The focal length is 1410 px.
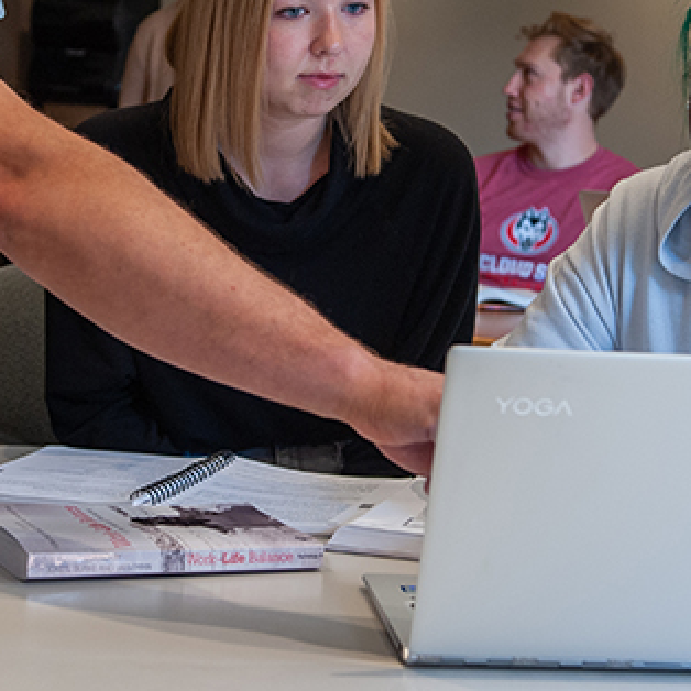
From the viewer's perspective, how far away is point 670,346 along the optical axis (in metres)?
1.55

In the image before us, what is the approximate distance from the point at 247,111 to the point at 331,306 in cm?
29

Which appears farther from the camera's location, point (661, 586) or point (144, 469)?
point (144, 469)

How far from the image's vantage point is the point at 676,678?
3.22 feet

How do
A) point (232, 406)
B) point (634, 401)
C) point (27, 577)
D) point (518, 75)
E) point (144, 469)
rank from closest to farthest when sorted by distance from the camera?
point (634, 401), point (27, 577), point (144, 469), point (232, 406), point (518, 75)

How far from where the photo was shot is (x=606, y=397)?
0.89m

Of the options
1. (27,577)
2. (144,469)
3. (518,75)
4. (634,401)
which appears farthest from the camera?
(518,75)

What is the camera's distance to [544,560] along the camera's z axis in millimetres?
928

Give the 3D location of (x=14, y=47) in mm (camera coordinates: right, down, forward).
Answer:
(-1307, -1176, 5539)

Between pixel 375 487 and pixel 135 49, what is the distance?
3.39 meters

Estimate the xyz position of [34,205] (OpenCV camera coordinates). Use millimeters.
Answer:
(-222, -100, 1007)

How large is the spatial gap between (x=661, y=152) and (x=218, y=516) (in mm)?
3633

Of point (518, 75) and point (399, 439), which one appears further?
point (518, 75)

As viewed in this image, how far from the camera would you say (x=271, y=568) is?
119 cm

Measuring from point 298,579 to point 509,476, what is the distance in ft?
1.05

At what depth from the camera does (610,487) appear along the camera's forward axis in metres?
0.91

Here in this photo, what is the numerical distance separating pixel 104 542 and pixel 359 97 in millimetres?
1005

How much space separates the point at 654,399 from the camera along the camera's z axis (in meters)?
0.89

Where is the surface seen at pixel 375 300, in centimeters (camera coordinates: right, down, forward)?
(4, -6, 198)

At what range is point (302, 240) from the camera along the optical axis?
1953 mm

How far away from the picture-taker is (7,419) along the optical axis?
2.05 meters

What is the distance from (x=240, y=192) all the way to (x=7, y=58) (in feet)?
12.8
